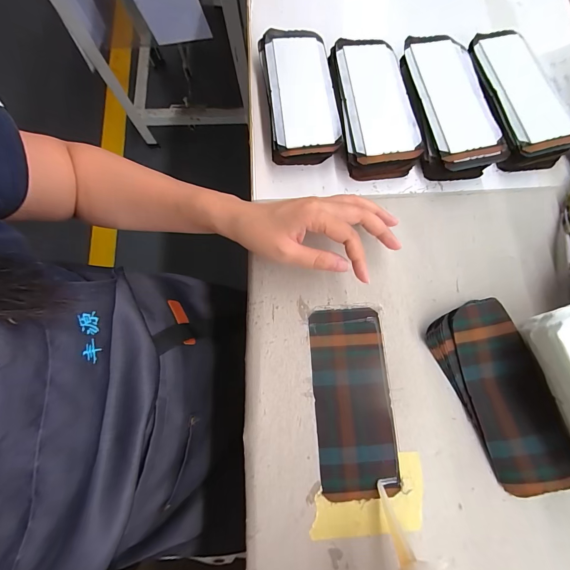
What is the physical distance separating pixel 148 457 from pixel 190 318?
15.7cm

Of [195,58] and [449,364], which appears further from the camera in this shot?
[195,58]

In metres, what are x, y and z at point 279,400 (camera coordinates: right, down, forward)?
(-0.004, 0.108, 0.297)

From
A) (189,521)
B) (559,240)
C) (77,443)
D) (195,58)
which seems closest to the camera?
(77,443)

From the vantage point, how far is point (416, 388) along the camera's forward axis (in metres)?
0.294

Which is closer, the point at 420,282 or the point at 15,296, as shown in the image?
the point at 15,296

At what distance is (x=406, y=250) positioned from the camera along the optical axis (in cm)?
32.6

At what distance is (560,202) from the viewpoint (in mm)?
325

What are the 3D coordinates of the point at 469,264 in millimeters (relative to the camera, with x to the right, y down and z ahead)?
(199, -23, 320)

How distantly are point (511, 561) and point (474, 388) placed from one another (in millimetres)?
141

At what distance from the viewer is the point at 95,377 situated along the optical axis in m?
0.247

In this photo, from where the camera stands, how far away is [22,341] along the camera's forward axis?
0.652 feet

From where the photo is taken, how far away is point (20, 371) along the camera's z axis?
0.196m

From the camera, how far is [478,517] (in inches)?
10.64

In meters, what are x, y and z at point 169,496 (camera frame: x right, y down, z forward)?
(-0.124, 0.230, 0.356)

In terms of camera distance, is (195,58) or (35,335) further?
(195,58)

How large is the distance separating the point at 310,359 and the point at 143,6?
0.854m

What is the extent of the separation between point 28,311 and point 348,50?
0.401m

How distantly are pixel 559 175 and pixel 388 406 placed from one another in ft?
1.096

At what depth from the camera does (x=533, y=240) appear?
0.321 metres

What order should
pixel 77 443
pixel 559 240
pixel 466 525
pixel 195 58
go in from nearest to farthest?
pixel 77 443 < pixel 466 525 < pixel 559 240 < pixel 195 58

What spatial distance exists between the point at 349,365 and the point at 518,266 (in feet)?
0.700

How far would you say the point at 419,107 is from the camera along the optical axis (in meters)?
0.340
